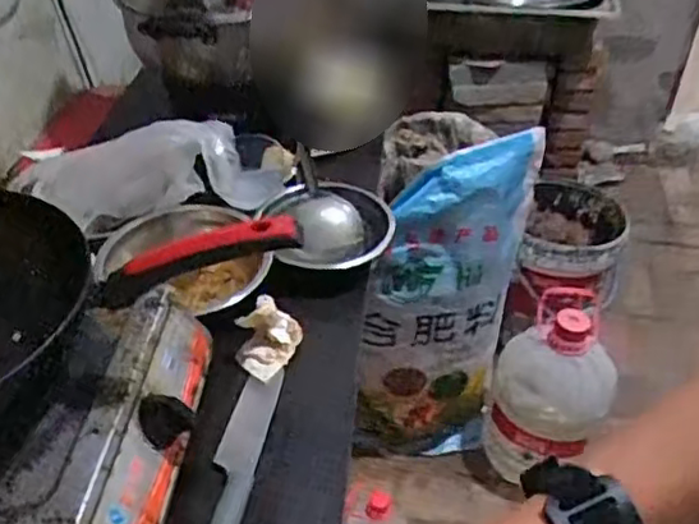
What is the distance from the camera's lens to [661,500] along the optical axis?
1.114 feet

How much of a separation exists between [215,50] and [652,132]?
77.47 inches

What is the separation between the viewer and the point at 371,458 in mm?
1560

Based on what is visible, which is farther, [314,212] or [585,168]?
[585,168]

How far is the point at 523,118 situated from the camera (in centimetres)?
200.6

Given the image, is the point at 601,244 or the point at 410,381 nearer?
the point at 410,381

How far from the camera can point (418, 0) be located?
161.8 cm

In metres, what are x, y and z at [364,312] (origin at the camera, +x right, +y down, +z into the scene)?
(0.027, 0.090, 1.324)

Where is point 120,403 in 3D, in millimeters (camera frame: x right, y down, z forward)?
(-209, 129, 667)

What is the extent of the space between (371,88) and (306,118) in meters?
0.13

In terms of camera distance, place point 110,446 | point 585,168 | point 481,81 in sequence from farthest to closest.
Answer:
point 585,168 > point 481,81 > point 110,446

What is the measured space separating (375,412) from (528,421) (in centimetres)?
29.4

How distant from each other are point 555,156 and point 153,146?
1.53 metres

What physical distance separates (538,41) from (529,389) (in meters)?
0.95

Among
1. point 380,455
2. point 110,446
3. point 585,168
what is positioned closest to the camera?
point 110,446

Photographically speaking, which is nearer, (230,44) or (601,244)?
(230,44)

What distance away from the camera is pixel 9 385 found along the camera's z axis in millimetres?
660

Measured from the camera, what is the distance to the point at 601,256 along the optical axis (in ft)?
5.40

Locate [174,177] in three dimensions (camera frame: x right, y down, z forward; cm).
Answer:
(-22.7, -11.0, 94.9)

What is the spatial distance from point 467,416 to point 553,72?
3.039ft

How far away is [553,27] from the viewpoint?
1.89m

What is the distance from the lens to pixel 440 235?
4.139 feet

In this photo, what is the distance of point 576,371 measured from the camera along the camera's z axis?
1457mm
